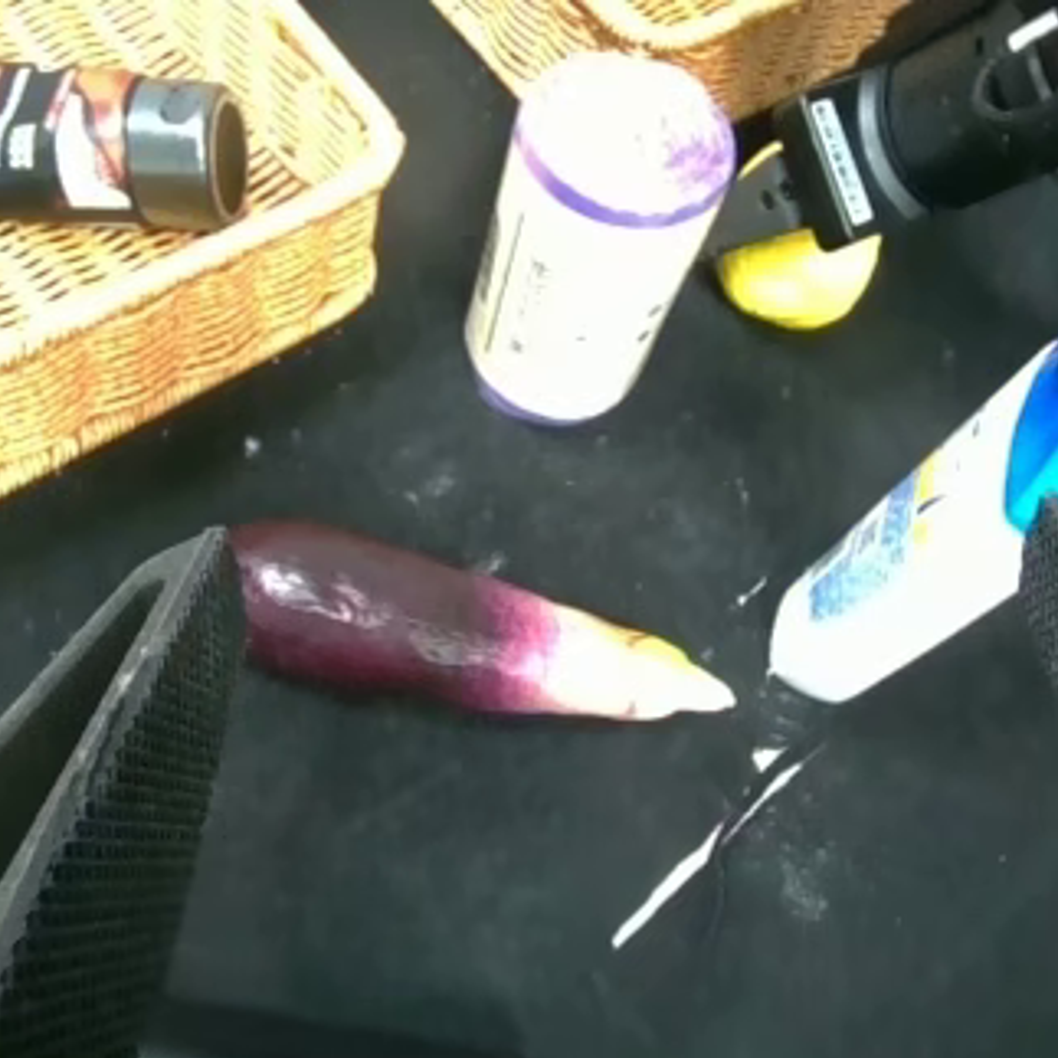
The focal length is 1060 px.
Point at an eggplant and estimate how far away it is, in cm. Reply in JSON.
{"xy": [453, 630], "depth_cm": 30.9}
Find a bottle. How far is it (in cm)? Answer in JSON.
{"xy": [958, 509], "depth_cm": 27.2}
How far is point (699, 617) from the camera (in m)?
0.372
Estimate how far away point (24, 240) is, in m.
0.364
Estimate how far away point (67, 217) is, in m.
0.356
